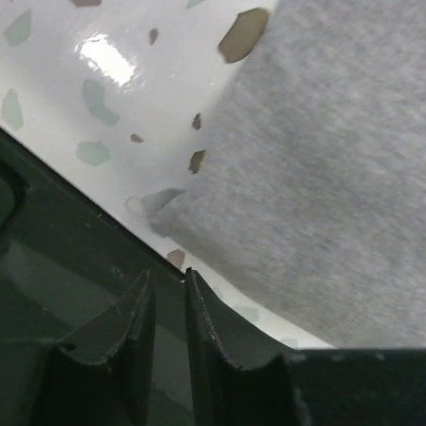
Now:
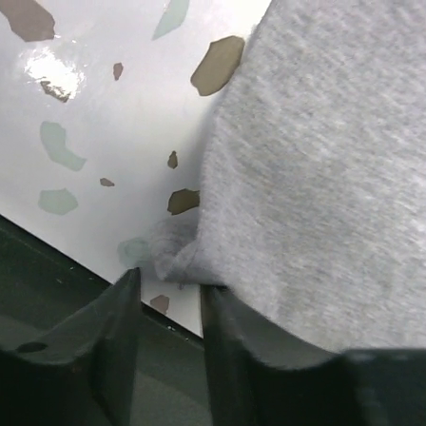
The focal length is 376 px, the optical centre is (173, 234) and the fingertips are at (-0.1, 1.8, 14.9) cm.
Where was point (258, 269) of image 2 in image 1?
[264, 231]
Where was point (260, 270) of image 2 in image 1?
[267, 232]
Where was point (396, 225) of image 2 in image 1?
[408, 202]
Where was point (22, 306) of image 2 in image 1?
[54, 245]
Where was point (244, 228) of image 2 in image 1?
[253, 189]
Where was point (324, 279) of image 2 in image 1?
[331, 248]
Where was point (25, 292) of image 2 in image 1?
[58, 233]
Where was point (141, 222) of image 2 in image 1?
[163, 178]
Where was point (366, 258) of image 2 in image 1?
[376, 232]
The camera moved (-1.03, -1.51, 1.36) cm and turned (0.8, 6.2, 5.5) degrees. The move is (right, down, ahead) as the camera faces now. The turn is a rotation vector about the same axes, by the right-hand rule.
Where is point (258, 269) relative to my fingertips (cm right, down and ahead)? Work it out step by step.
In image 1: (264, 231)
Lens distortion: small
Without the rotation = (264, 231) rotated by (-0.8, -6.2, -5.5) degrees = (221, 230)
Shift in y = 230 − 269 = -39 px
Pixels from centre = 230 − 234 = -4 px
Depth = (focal length × move down − pixels from centre × move ahead) ÷ shift = (376 × (-1.51) − (-4) × 1.36) ÷ (-39) = (-567.76 − (-5.44)) ÷ (-39) = -562.32 ÷ (-39) = 14.4 cm
Right of the camera = (x − centre x) × depth ÷ focal length = (258 − 173) × 14.4 ÷ 376 = 3.3 cm
Down from the camera = (y − centre y) × depth ÷ focal length = (269 − 234) × 14.4 ÷ 376 = 1.3 cm
Offset = (right, down, depth) − fingertips = (3.3, 1.3, 14.4) − (-0.1, 1.8, 14.9) = (3.4, -0.5, -0.5) cm
If I closed now, would that point be between the fingertips? maybe
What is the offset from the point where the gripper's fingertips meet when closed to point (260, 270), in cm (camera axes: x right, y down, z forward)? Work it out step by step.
In image 1: (267, 232)
Lens distortion: small
Without the rotation = (267, 232) rotated by (-0.8, -6.2, -5.5) degrees = (224, 230)
Shift in y = 230 − 270 = -40 px
Pixels from centre = 230 − 234 = -4 px
Depth = (focal length × move down − pixels from centre × move ahead) ÷ shift = (376 × (-1.51) − (-4) × 1.36) ÷ (-40) = (-567.76 − (-5.44)) ÷ (-40) = -562.32 ÷ (-40) = 14.1 cm
Right of the camera = (x − centre x) × depth ÷ focal length = (260 − 173) × 14.1 ÷ 376 = 3.3 cm
Down from the camera = (y − centre y) × depth ÷ focal length = (270 − 234) × 14.1 ÷ 376 = 1.3 cm
Offset = (right, down, depth) − fingertips = (3.3, 1.3, 14.1) − (-0.1, 1.8, 14.9) = (3.4, -0.5, -0.8) cm
If I closed now, would that point be between the fingertips? maybe
